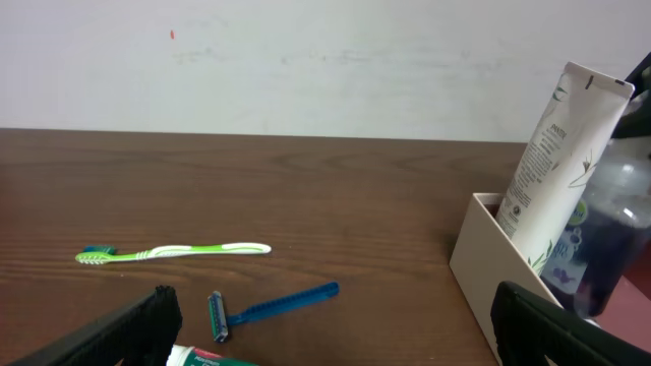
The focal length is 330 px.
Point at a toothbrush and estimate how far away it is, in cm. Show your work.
Pixel: (98, 254)
Opposite edges: (76, 255), (269, 251)
Apparent span = √((269 − 76)² + (255 − 251)²) = 193 px
True span ≈ 19.2 cm
Distance = focal length × true span ÷ apparent span = 330 × 19.2 ÷ 193 = 32.8 cm
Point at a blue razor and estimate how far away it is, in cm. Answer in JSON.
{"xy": [268, 309], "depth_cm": 28.9}
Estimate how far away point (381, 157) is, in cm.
56.6
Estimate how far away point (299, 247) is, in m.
0.362
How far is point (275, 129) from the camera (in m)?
0.613
